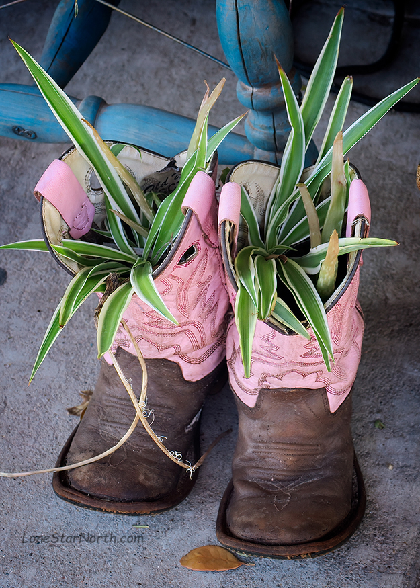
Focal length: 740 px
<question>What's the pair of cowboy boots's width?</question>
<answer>Somewhere near 0.21m.</answer>
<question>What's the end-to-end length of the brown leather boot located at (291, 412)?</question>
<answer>My estimate is 0.24m.</answer>
